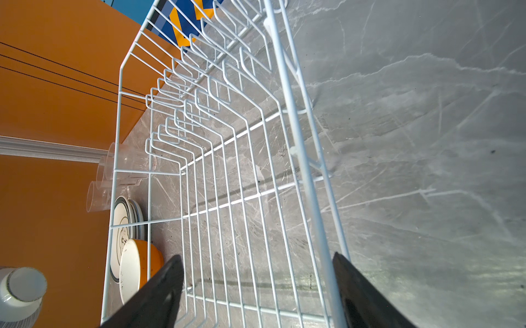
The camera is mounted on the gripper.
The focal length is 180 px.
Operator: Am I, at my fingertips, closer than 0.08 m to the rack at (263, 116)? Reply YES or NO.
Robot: NO
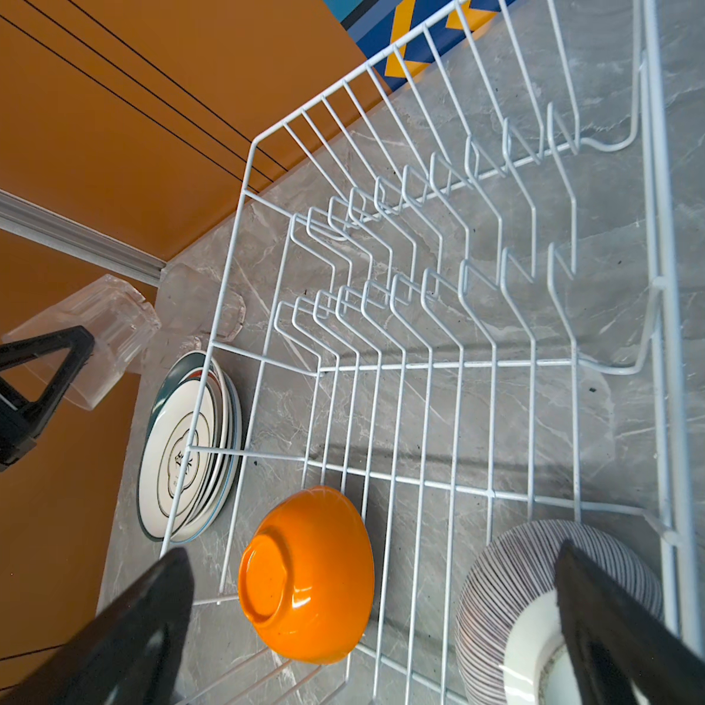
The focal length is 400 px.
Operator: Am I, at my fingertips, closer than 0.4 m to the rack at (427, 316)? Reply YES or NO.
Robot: YES
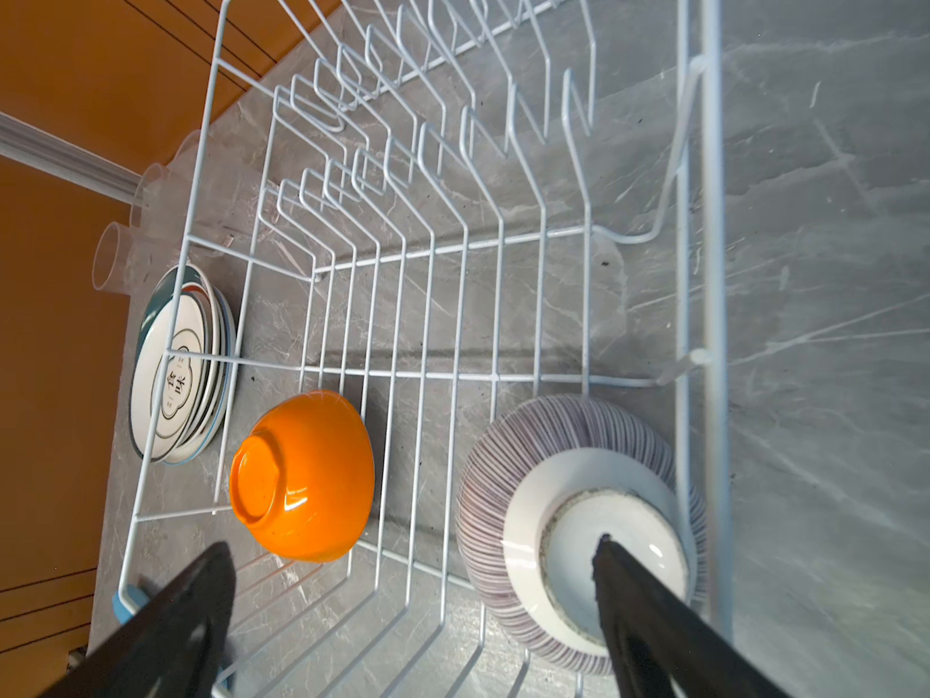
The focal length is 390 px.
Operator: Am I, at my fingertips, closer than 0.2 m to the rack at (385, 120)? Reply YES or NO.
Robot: NO
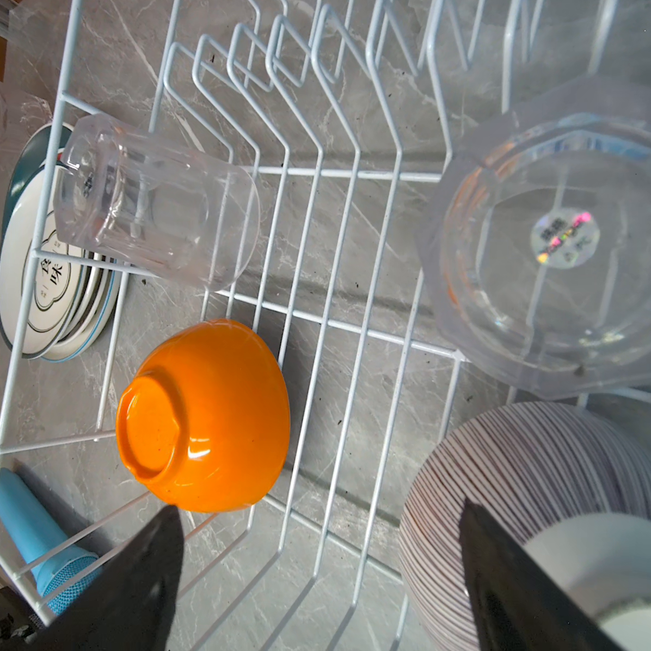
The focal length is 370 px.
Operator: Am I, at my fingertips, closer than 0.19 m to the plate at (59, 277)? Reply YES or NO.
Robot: NO
